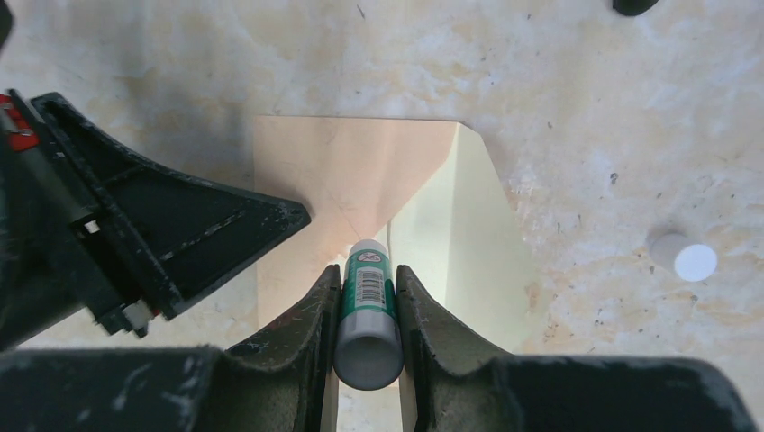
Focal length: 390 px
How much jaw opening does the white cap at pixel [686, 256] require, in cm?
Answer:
1.7 cm
